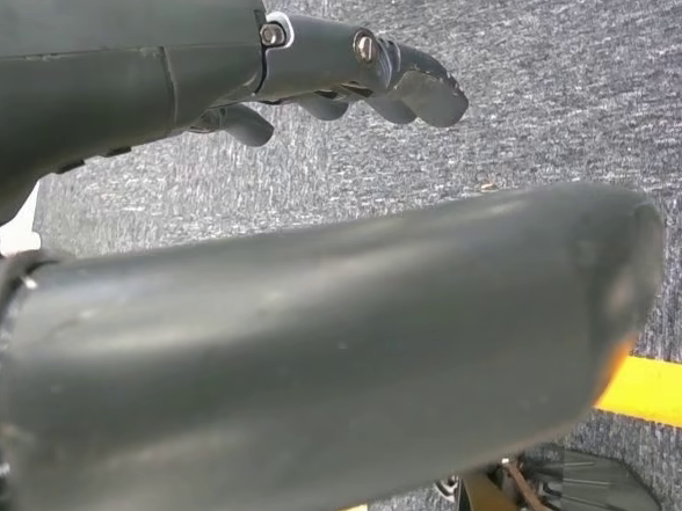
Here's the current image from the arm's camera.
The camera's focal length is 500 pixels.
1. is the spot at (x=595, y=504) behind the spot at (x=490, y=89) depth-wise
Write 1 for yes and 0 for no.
0
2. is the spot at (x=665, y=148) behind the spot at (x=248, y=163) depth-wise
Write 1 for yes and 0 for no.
0
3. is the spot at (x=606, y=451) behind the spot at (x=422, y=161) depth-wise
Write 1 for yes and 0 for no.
0
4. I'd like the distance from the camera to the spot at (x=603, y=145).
46.2 centimeters
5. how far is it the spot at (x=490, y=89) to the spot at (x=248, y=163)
33.7 centimeters
